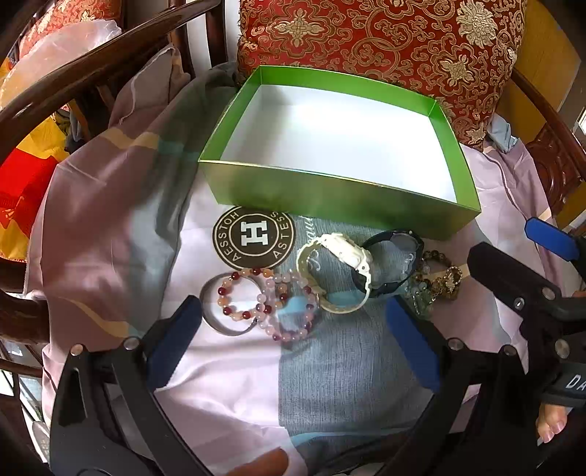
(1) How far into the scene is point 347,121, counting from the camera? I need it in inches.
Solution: about 12.0 in
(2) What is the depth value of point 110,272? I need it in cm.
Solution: about 15.9 cm
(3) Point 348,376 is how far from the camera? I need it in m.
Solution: about 0.161 m
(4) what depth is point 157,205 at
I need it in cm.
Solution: about 19.8 cm
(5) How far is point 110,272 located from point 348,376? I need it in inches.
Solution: about 9.3 in
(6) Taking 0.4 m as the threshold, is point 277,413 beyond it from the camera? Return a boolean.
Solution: false
